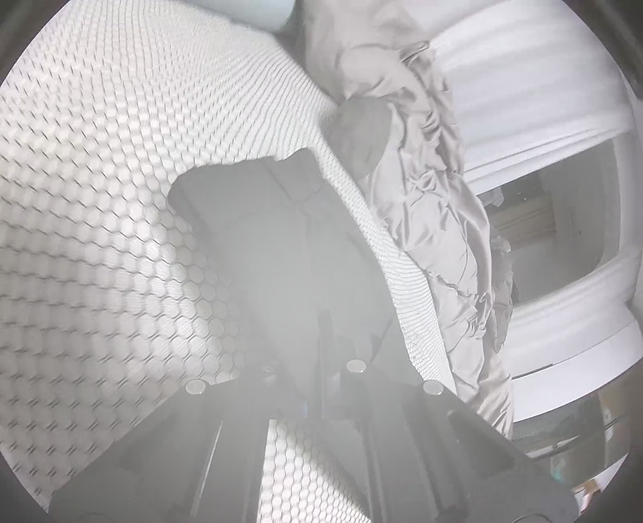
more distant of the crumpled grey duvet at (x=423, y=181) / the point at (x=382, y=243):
the crumpled grey duvet at (x=423, y=181)
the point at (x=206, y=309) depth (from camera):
11.7 cm
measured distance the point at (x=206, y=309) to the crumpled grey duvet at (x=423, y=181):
49.3 cm
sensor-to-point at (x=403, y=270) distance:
42.3 cm
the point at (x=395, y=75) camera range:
40.1 cm
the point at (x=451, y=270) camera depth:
55.5 cm
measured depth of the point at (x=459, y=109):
136.3 cm
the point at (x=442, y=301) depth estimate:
56.3 cm
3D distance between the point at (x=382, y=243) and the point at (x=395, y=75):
37.0 cm
